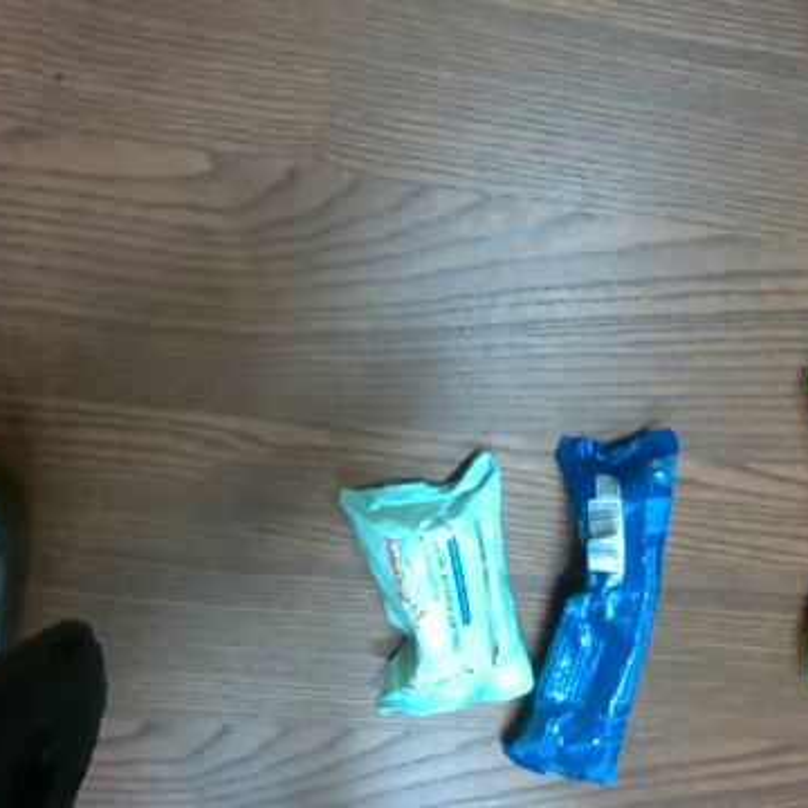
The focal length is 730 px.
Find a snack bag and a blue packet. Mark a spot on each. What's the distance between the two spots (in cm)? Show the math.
Snack bag: at (425, 526), depth ≈ 34.1 cm
Blue packet: at (620, 472), depth ≈ 36.4 cm
Difference in the image plane ≈ 9.8 cm
Depth difference = 36.4 - 34.1 = 2.3 cm
Total distance = sqrt(difference in the image plane^2 + depth difference^2) = sqrt(9.8^2 + 2.3^2) = 10.1 cm
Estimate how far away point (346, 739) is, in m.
0.39
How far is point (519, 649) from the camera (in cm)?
37.2
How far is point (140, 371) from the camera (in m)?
0.35
